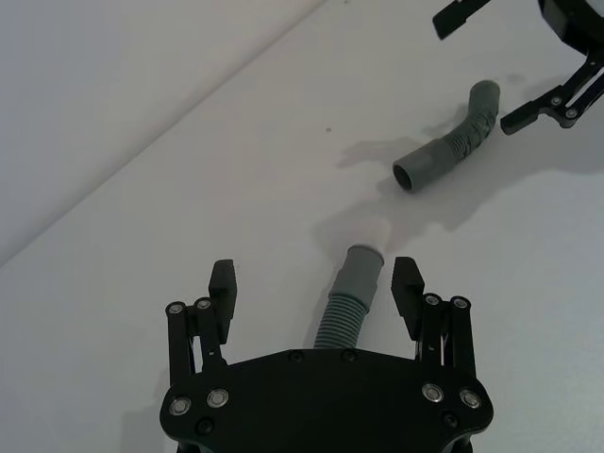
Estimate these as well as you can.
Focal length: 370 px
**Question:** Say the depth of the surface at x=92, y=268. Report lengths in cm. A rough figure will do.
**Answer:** ~28 centimetres.

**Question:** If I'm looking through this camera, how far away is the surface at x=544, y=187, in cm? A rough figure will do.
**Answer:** ~31 centimetres.

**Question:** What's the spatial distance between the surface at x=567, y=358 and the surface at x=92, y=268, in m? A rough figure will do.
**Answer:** ~0.33 metres.

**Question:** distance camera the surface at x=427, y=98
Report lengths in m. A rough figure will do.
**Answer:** ~0.40 metres.

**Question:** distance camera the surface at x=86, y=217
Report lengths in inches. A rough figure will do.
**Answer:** ~12 inches.

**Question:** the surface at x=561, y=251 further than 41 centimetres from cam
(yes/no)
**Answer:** No.

